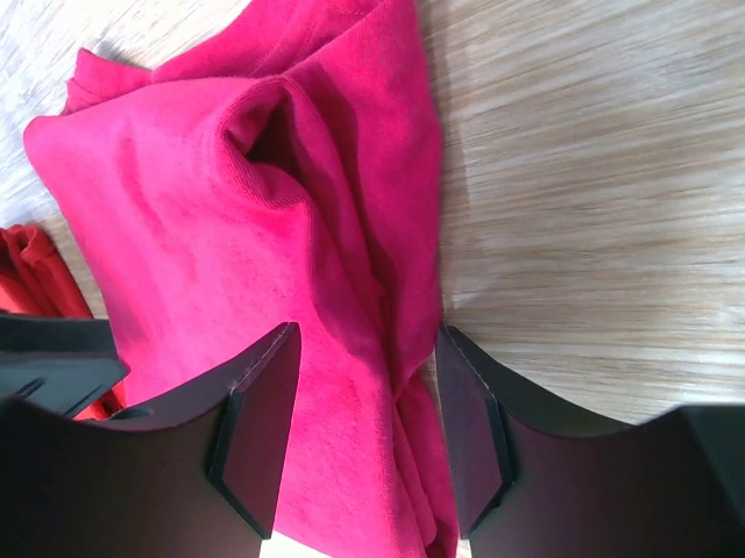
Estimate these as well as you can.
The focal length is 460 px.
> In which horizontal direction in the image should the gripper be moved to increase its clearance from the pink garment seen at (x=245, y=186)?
Right.
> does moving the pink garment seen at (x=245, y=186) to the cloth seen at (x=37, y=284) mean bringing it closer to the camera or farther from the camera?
Farther.
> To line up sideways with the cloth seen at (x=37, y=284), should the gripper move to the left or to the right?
Left.
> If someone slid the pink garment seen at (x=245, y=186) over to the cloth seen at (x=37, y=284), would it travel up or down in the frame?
Down.
